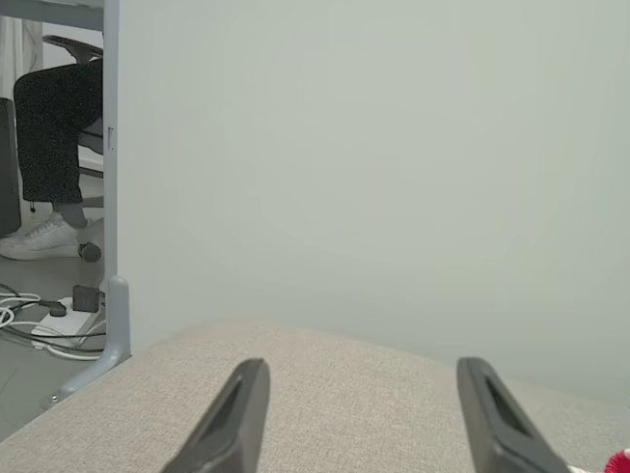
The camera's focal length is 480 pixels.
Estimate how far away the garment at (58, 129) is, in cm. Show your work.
Physical span: about 46.0 cm
Edge pixels: (58, 67), (58, 210)
Span in the image = 210 - 67 = 143 px
Depth = focal length * physical span / span in the image = 480 * 46.0 / 143 = 154.4 cm
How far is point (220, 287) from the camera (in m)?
0.807
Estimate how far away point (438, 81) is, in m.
0.643
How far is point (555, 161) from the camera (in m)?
0.659
